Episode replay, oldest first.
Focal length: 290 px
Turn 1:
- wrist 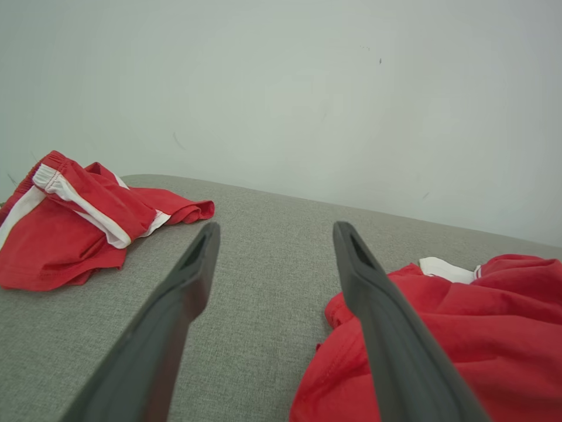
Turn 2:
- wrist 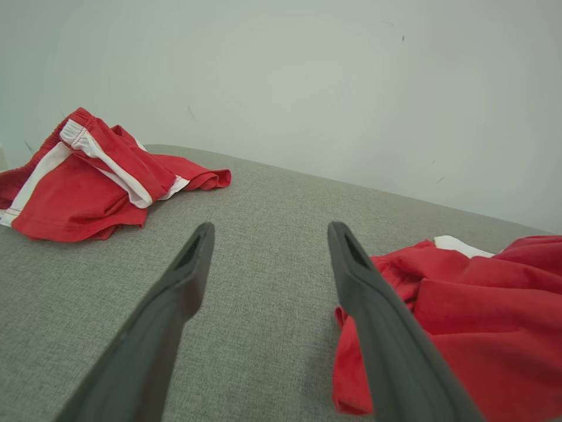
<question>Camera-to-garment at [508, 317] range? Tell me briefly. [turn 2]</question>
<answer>Maybe 0.182 metres.</answer>
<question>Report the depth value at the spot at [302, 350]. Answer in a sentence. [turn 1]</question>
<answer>It's about 0.213 metres away.</answer>
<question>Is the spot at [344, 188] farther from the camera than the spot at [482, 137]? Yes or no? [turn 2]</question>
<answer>No.</answer>
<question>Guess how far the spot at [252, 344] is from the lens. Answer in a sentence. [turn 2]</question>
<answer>The spot at [252, 344] sits about 0.190 metres away.</answer>
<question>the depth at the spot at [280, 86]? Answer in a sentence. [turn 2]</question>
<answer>The camera is 0.553 metres from the spot at [280, 86].</answer>
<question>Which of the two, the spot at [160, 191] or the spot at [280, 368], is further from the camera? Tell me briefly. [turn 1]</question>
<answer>The spot at [160, 191], I'd say.</answer>
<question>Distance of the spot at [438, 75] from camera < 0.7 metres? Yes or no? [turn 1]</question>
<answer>Yes.</answer>
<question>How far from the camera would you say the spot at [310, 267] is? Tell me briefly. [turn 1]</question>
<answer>Looks like 0.292 metres.</answer>
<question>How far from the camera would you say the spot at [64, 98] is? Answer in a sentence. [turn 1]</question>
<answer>It's about 0.572 metres away.</answer>
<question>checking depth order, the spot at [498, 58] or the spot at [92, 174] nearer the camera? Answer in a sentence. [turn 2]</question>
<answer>The spot at [92, 174] is nearer.</answer>
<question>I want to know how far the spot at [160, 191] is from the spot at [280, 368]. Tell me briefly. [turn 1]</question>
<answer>Close to 0.257 metres.</answer>
